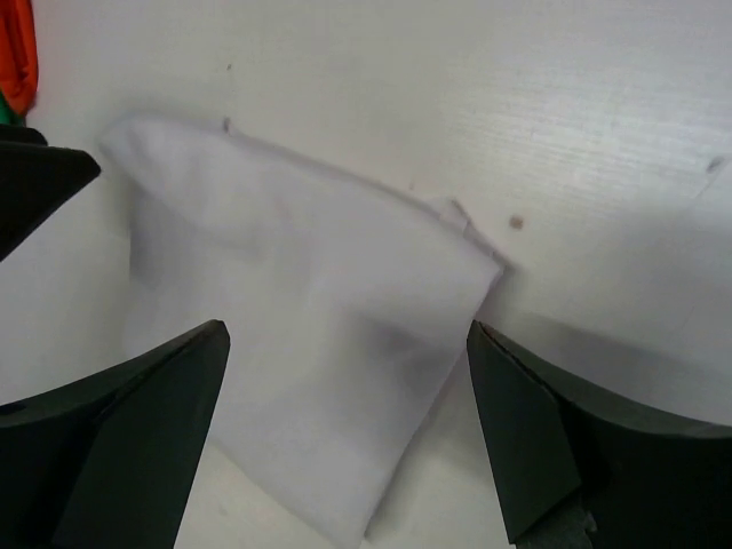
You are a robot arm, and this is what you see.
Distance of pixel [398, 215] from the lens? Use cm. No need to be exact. 23 cm
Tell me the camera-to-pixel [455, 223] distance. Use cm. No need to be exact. 21 cm
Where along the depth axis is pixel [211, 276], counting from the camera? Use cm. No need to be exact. 31 cm
